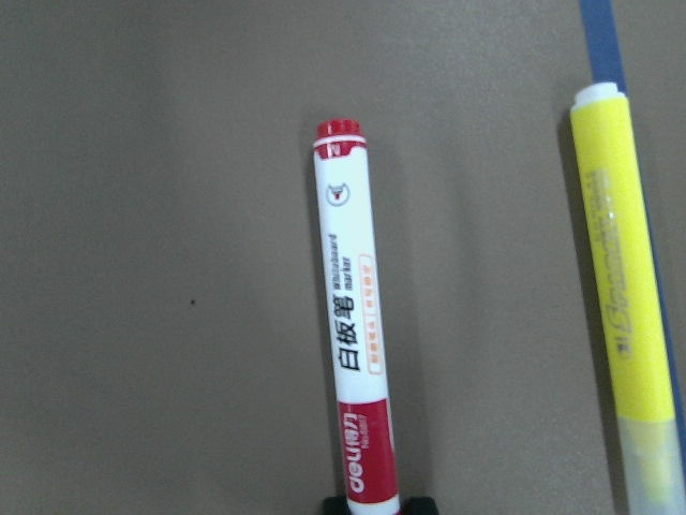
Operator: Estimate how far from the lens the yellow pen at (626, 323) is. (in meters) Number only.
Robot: 0.141
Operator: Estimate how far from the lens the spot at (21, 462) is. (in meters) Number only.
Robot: 0.149
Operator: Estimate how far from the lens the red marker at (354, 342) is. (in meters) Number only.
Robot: 0.136
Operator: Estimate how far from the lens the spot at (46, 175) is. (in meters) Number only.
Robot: 0.151
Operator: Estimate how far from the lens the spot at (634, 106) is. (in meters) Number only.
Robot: 0.154
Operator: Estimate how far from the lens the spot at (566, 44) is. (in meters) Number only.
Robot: 0.154
